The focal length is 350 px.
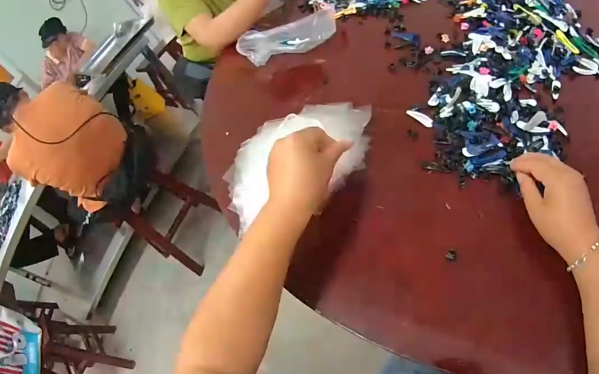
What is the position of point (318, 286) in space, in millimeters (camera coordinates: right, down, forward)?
(21, 117, 396)

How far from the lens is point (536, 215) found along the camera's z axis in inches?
11.57

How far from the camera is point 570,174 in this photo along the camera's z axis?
0.270 meters

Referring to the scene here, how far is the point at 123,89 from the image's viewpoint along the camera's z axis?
2.163m

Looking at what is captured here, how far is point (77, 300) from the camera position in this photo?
1707 millimetres

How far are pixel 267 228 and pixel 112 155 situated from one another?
1004mm

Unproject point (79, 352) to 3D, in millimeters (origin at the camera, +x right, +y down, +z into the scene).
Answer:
(-1291, 842, 1480)

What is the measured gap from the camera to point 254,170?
1.719 feet

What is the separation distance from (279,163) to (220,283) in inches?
5.71

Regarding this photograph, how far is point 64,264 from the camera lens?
1875mm

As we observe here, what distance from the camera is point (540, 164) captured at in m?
0.301

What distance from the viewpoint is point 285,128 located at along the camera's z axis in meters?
0.547

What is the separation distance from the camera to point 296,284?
411 mm

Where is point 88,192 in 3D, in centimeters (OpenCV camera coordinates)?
(-74.9, -1.1, 105.0)
